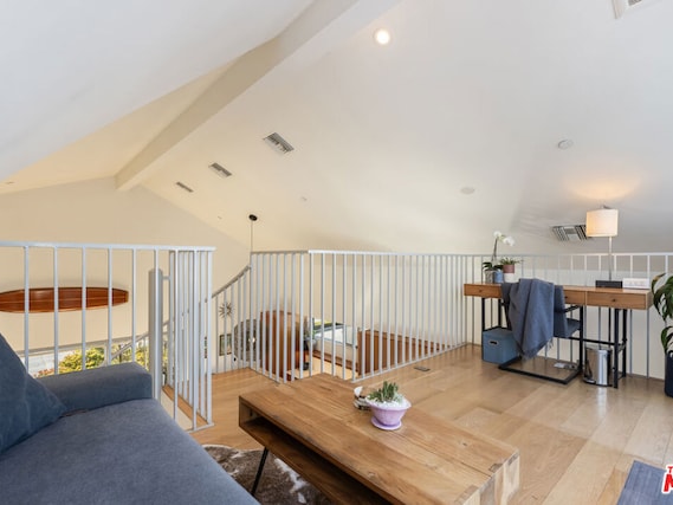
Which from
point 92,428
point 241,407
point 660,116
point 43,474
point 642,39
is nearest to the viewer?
point 43,474

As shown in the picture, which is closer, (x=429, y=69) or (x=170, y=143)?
(x=429, y=69)

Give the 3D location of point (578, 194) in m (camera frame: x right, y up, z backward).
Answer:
(2.34, 0.56, -3.32)

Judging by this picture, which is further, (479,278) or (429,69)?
(479,278)

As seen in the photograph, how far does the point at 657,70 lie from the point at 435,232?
2949 mm

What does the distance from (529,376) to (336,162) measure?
9.86 ft

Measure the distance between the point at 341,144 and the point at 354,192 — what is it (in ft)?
2.99

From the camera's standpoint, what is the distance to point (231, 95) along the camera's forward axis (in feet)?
10.3

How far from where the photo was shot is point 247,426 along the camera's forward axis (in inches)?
60.1

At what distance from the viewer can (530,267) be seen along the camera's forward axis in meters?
4.47

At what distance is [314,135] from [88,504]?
361 centimetres

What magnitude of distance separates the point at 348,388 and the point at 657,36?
2672mm

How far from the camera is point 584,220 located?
3616mm

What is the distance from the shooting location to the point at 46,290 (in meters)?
5.92

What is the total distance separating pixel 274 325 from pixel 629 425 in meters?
2.79

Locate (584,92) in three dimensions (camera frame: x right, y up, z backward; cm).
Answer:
(176, 113, -243)

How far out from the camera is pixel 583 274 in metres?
4.16

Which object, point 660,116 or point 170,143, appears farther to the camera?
point 170,143

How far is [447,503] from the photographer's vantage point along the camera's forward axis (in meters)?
0.87

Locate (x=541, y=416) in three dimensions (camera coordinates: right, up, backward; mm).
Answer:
(1340, -1076, -2257)

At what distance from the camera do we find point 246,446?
198 centimetres

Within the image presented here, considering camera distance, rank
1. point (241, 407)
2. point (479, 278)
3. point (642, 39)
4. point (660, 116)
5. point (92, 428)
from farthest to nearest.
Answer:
point (479, 278), point (660, 116), point (642, 39), point (241, 407), point (92, 428)

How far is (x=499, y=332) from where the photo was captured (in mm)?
3435
